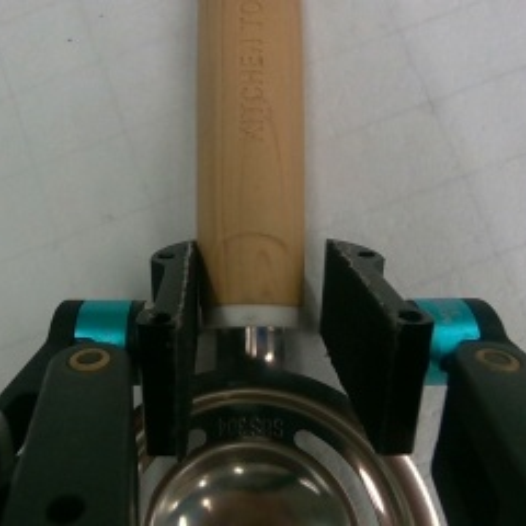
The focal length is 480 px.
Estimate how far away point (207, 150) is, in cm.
9.1
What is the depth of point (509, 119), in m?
0.111
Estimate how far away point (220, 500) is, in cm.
8.6
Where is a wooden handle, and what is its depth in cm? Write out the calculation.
Location: (248, 90)
Opposite edges: (198, 154), (303, 154)
Span in the image = 303 - 198 = 105 px
Physical span ~ 2.0 cm
Distance = focal length * physical span / span in the image = 480 * 2.0 / 105 = 9.1 cm
